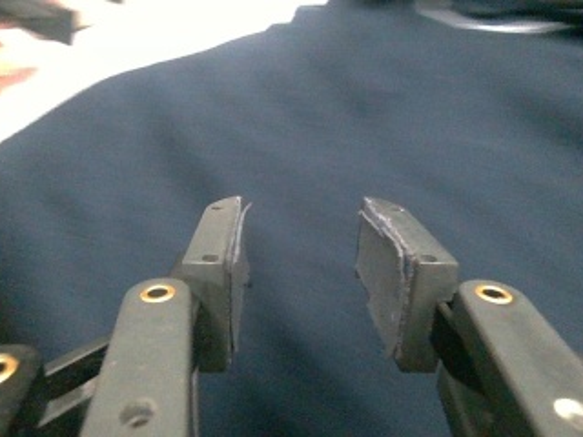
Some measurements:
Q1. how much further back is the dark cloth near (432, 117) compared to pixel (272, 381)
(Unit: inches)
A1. 4.7

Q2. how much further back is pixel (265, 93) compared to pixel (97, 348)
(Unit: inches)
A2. 8.3

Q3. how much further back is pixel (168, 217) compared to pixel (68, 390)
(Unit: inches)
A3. 5.2

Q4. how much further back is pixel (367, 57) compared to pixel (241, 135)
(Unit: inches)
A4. 3.1

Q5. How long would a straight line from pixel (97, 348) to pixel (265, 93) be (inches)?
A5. 9.4

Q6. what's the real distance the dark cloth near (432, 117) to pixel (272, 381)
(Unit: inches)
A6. 7.9

